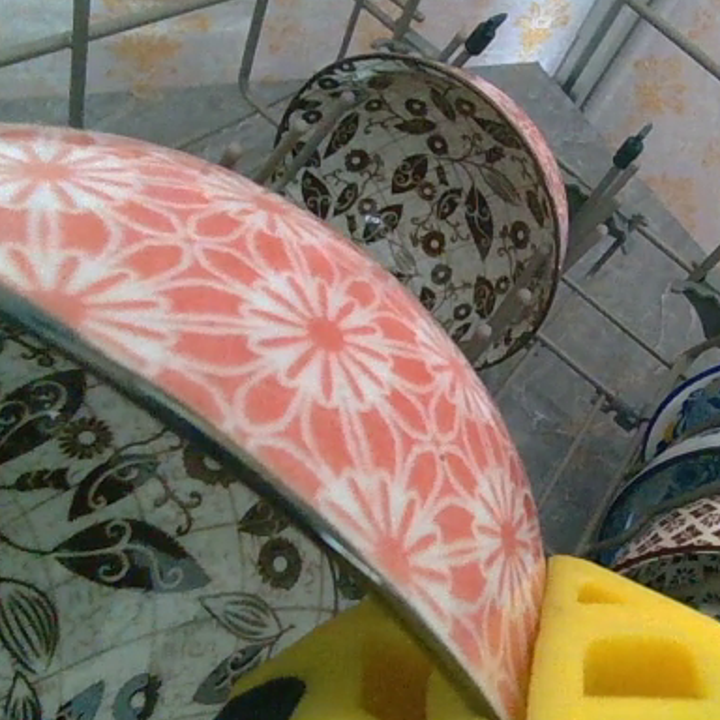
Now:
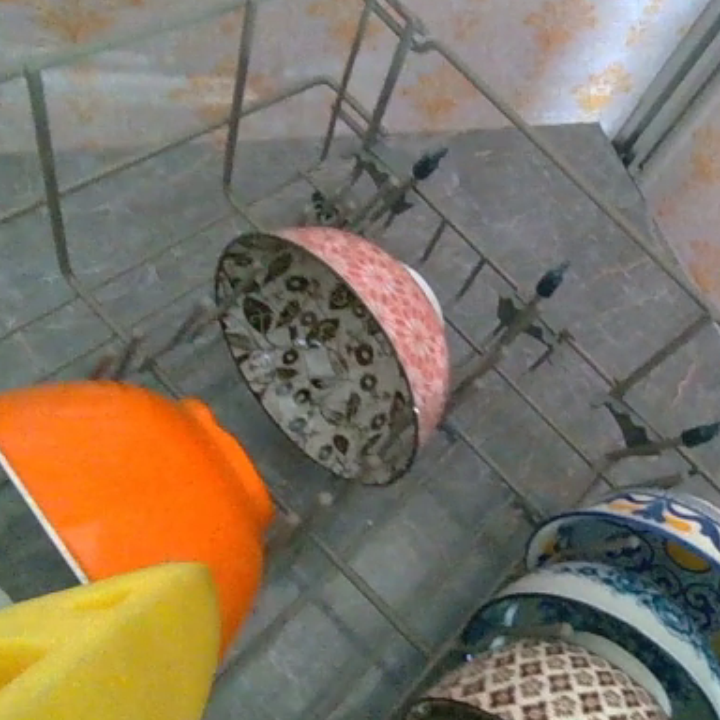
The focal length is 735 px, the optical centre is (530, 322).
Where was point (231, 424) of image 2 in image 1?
hidden
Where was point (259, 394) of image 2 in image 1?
hidden
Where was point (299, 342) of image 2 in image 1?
hidden
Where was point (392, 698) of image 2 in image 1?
hidden
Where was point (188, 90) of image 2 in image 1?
[102, 16]
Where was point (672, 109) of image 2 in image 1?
[613, 39]
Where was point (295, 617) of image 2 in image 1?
hidden
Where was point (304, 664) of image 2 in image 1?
hidden
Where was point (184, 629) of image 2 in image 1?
on the gripper
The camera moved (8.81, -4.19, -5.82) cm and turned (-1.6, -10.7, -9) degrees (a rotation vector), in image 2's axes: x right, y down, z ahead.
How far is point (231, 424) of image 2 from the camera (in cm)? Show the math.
Match in image 1: hidden, so can't triangulate
Estimated depth ≈ 36.9 cm
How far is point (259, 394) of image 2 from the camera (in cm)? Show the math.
Match in image 1: hidden, so can't triangulate
Estimated depth ≈ 34.1 cm
